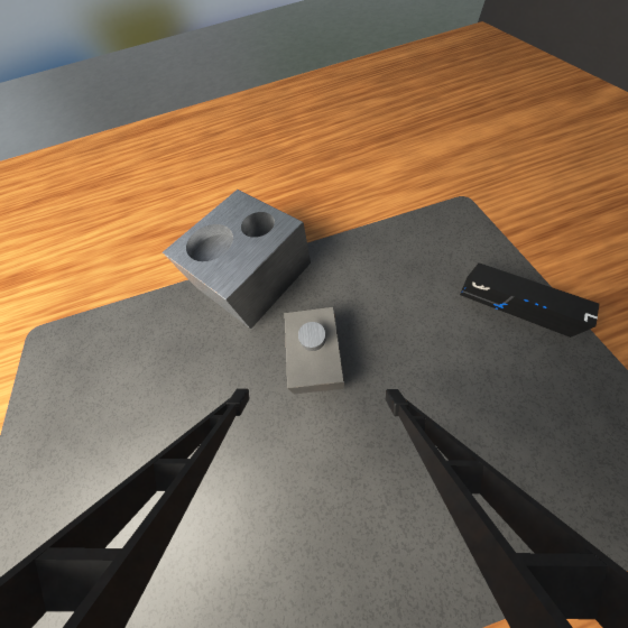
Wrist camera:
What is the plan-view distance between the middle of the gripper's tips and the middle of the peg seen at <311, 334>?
1.9in

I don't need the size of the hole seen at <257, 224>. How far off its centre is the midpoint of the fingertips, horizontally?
6.1in

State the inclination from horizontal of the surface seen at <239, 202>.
0 degrees

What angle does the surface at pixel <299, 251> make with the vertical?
0 degrees

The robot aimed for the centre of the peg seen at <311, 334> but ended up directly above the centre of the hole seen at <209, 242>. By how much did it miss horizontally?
4.6in

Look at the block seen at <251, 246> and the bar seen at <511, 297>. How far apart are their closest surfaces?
5.8in

